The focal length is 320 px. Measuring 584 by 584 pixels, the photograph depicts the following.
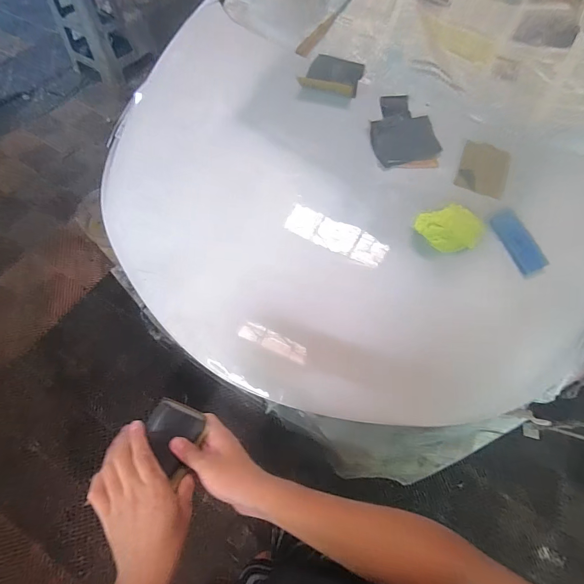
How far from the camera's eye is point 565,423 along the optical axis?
1.208 meters

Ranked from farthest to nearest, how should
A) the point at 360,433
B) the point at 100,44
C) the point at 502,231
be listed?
the point at 100,44
the point at 360,433
the point at 502,231

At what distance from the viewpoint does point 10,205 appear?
1643mm

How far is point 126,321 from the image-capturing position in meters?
1.413

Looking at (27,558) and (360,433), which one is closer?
(360,433)

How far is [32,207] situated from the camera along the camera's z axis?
165.5cm

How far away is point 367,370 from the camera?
30.94 inches

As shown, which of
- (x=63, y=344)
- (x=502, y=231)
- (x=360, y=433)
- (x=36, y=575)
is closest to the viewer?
(x=502, y=231)

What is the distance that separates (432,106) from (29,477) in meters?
1.820

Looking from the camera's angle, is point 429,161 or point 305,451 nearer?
point 429,161

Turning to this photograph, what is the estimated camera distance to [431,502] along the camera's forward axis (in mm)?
1250

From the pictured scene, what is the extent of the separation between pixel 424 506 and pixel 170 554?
1230 mm

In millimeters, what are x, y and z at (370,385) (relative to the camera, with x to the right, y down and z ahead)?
(188, 226, 782)

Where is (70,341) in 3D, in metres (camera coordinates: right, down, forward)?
(-0.987, 0.220, 1.447)

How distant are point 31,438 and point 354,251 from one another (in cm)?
143.6

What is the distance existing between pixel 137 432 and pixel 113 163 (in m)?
0.727

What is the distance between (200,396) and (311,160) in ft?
3.458

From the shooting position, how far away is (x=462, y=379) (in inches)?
29.04

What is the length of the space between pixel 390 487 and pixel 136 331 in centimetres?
119.1

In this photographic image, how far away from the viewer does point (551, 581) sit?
112.6cm

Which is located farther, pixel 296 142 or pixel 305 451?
pixel 305 451

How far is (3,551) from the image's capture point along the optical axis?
3.622 feet

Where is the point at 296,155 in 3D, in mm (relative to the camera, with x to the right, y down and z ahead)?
(12, -336, 801)
